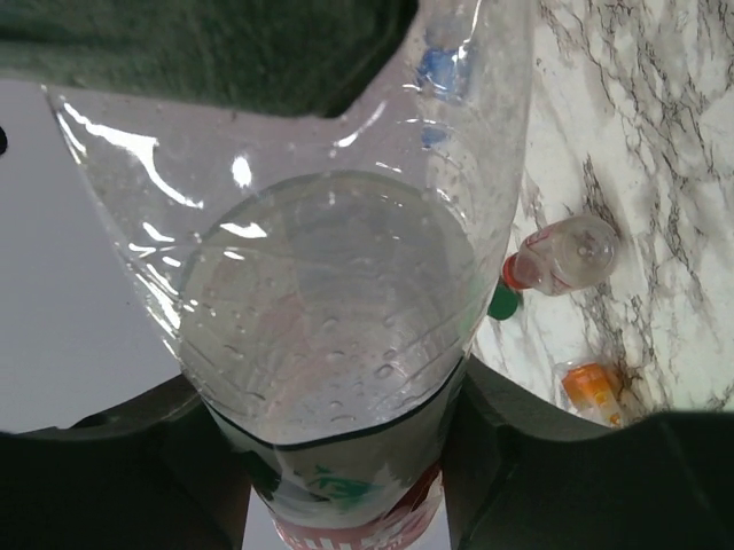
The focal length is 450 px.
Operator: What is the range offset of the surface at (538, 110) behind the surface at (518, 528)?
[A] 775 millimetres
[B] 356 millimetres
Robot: B
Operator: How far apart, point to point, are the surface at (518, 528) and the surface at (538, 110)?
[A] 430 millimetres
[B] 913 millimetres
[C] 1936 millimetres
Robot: A
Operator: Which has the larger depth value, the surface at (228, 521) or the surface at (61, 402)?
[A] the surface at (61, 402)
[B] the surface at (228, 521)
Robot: A
